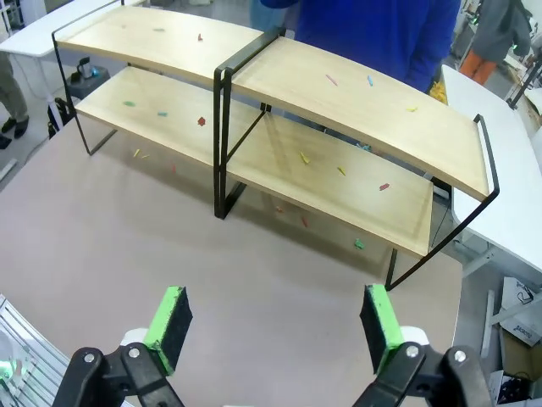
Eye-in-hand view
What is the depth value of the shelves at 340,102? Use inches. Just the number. 15.5
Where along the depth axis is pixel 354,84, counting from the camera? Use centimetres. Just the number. 43.0
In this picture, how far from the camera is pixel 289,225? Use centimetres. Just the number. 67.9
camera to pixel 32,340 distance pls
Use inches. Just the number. 21.5
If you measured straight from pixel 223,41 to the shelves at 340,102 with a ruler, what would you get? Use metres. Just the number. 0.230
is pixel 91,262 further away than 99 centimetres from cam No
